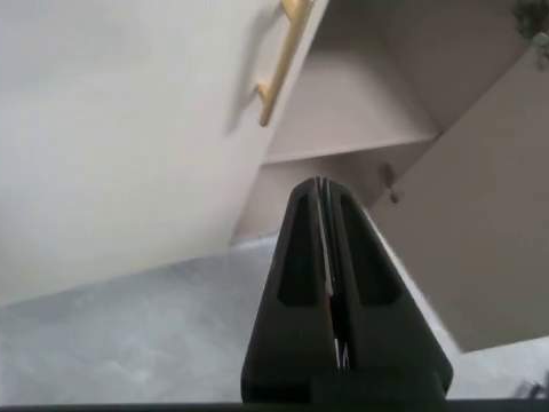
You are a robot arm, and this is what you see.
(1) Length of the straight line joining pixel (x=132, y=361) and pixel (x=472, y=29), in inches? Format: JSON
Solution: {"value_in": 33.7}
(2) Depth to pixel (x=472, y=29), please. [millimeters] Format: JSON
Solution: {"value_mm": 580}
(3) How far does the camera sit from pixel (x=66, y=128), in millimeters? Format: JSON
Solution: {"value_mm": 335}
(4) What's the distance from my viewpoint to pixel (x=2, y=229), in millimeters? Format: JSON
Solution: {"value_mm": 429}
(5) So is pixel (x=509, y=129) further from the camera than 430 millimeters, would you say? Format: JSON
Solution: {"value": true}
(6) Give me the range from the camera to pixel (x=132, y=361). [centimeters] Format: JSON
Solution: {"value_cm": 74.4}
